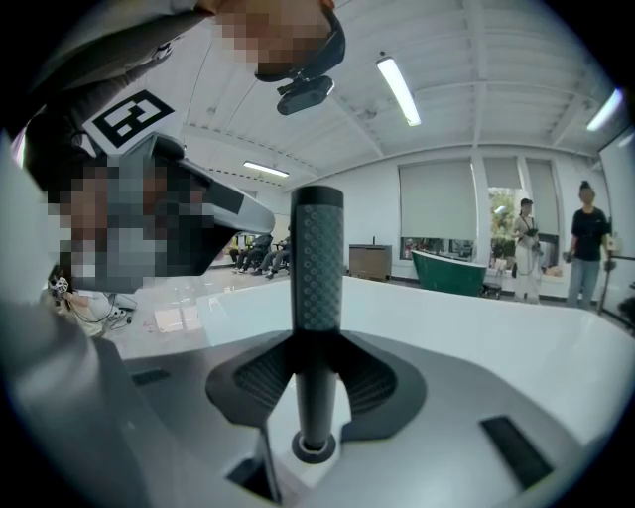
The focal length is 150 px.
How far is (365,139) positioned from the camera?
7.208 ft

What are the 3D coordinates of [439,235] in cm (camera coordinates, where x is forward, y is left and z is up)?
(243.1, -232.0, 38.1)

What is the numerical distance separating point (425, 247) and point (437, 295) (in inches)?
108.34

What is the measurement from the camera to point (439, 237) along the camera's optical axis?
2437mm

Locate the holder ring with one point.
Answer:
(316, 447)

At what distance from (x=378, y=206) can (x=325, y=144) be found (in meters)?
1.755

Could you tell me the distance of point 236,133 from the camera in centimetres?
210.4

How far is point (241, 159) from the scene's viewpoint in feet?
9.947

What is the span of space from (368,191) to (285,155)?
210.8 cm

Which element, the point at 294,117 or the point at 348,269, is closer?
the point at 294,117

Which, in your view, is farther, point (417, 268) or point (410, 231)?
point (410, 231)

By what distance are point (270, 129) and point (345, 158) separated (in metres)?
1.850

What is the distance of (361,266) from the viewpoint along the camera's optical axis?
9.538 feet

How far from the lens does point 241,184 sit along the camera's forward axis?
157.23 inches

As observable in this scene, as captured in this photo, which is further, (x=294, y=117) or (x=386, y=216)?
(x=386, y=216)

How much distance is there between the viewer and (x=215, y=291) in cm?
213.3

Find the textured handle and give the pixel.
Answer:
[317, 268]

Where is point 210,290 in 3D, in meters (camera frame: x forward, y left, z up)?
(2.143, 1.813, -0.585)

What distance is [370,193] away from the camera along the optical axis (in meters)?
3.181
